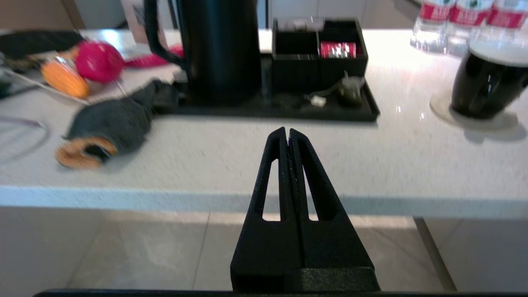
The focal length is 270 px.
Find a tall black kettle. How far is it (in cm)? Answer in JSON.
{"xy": [221, 45], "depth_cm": 41.7}
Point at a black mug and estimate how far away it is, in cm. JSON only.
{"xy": [485, 85], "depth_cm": 37.9}
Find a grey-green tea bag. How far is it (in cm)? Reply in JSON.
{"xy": [350, 88], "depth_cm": 43.4}
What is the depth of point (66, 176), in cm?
34.2
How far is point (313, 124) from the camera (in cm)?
40.7
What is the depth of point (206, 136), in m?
0.394
